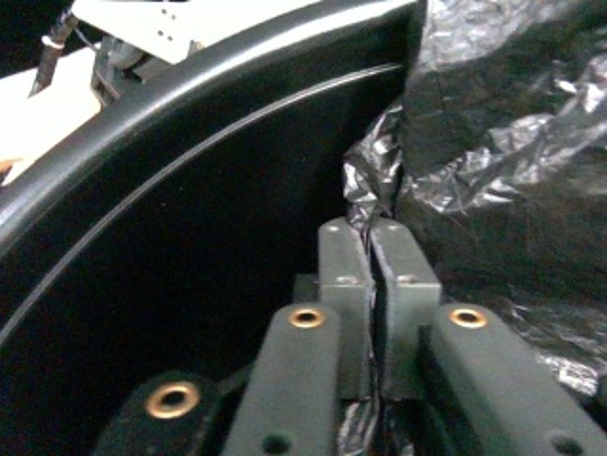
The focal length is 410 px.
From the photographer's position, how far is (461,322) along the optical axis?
2.79 inches

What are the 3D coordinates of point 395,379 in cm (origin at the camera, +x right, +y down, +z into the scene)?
(1.8, 3.0, 8.0)

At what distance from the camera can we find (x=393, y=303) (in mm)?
78

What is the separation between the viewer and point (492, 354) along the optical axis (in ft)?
0.203

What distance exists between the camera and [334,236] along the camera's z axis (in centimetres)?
10.7

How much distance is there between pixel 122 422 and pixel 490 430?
1.86 inches

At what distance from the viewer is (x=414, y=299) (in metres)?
0.077

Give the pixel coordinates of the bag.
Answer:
(577, 143)

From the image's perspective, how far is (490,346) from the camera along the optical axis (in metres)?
0.064

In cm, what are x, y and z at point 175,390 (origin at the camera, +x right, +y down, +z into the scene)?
(-1.8, 2.3, 6.0)

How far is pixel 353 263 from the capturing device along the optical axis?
9.0 cm

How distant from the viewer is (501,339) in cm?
6.5
